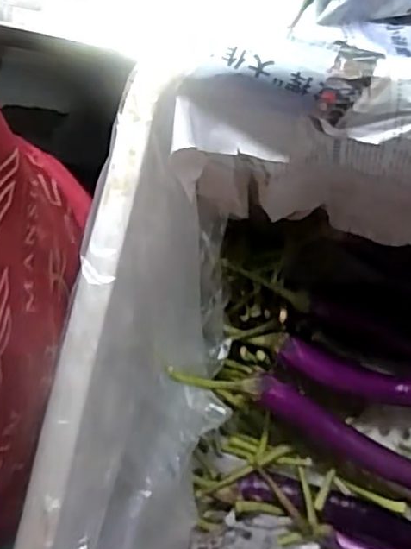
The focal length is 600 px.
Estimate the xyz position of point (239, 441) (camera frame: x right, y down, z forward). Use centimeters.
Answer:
(3.7, 15.9, 63.2)

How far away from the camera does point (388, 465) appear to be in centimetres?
59.3

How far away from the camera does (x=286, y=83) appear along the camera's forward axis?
351mm

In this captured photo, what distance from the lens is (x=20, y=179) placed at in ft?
0.974

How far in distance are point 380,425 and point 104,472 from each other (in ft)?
1.138

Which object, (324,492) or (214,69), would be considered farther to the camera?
(324,492)

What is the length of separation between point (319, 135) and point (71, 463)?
0.831 feet

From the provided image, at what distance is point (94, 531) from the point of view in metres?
0.378

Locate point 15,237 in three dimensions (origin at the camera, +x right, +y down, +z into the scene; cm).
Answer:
(-8.9, -2.0, 29.8)

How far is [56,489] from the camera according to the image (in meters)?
0.350

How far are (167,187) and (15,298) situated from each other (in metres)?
0.138

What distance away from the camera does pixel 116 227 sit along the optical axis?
35.2cm

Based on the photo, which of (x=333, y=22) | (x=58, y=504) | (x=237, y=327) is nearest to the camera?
(x=58, y=504)

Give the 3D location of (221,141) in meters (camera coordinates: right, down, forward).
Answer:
(0.010, -0.088, 0.389)

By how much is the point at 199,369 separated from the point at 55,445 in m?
0.210

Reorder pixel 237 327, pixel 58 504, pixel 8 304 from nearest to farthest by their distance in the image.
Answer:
pixel 8 304 < pixel 58 504 < pixel 237 327

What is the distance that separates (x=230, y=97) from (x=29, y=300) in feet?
0.559

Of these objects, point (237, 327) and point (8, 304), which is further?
point (237, 327)

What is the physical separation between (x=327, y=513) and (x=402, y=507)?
7.6 centimetres

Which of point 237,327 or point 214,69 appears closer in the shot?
point 214,69

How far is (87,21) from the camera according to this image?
0.453 m

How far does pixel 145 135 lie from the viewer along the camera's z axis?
35.4cm

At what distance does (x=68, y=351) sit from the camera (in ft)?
1.157
